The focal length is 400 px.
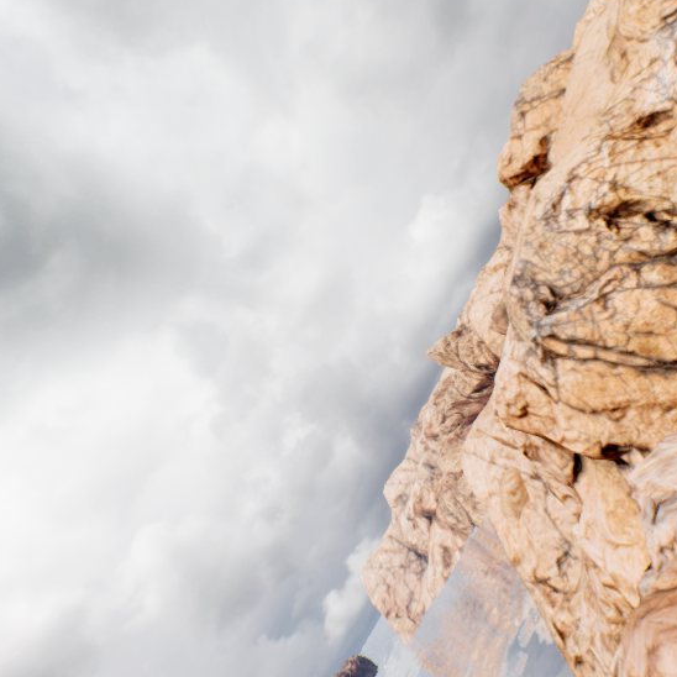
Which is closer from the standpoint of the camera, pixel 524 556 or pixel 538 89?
pixel 538 89

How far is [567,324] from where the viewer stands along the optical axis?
24370 millimetres

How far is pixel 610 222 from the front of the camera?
73.5ft

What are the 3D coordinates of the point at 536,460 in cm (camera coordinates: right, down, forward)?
(1741, 1039, 3514)

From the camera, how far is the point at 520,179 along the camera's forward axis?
4597cm

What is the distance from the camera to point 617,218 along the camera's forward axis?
882 inches

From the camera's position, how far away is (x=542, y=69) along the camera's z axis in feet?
145

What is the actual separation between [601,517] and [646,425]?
8968 millimetres

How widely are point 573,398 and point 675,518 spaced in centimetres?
1702

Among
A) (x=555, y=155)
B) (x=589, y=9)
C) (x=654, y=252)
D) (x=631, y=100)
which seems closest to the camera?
(x=654, y=252)

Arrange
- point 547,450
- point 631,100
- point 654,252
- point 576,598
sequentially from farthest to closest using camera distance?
point 576,598 → point 547,450 → point 631,100 → point 654,252

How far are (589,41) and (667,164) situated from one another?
1700 centimetres

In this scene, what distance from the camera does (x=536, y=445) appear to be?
34.5 metres

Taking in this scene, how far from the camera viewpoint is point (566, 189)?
81.0ft

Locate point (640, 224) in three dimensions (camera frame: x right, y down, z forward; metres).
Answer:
(16.62, -6.32, 21.59)

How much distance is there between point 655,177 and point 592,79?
45.6 ft

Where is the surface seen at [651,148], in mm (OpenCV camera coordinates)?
(17862, -10813, 22200)

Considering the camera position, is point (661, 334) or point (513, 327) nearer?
point (661, 334)

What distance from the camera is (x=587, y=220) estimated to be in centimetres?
2322

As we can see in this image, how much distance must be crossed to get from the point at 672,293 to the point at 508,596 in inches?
2919

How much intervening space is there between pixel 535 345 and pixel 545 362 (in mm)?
1283

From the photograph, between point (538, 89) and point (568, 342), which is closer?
point (568, 342)

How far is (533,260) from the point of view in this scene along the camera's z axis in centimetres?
2644
